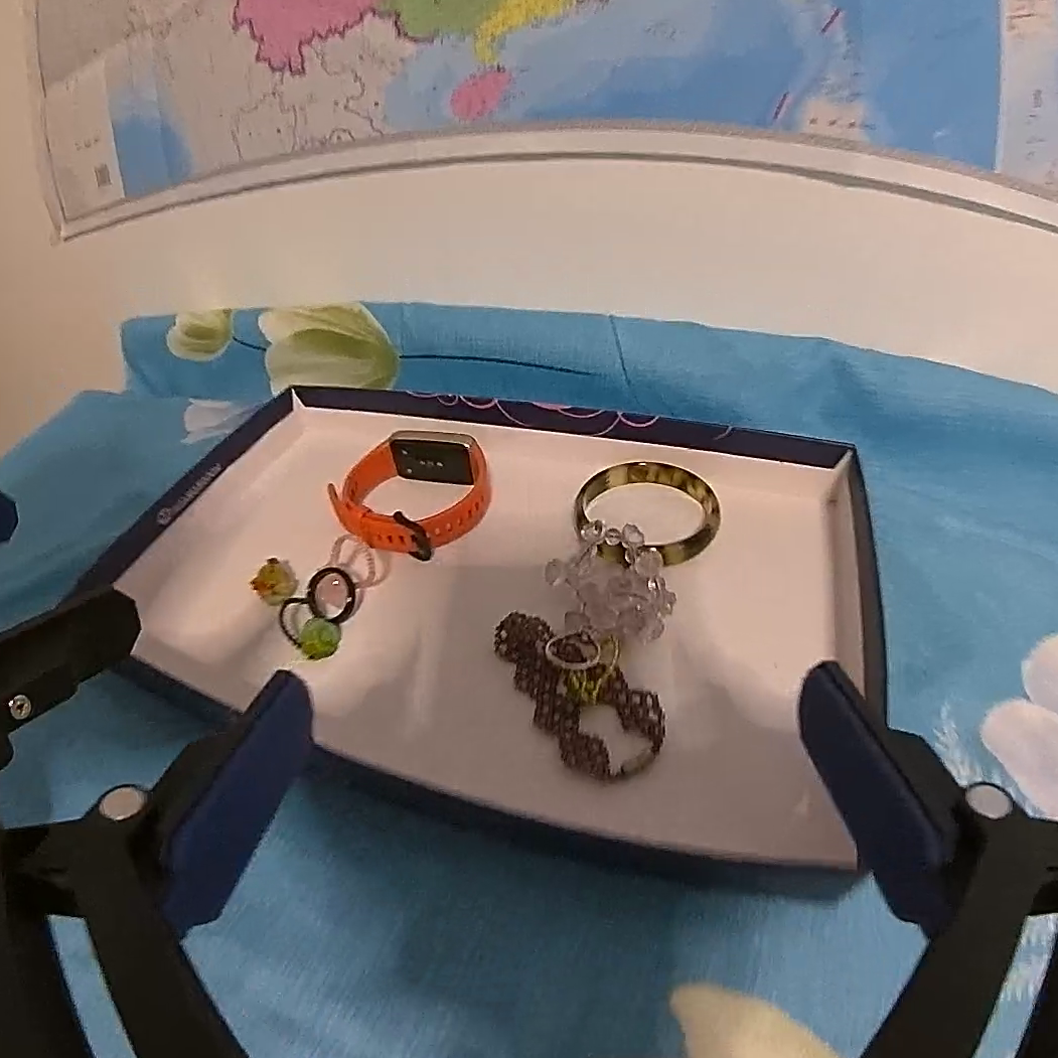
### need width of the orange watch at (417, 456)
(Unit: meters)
0.067

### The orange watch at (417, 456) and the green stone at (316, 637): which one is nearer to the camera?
green stone

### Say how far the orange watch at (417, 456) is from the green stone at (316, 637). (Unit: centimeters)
10.5

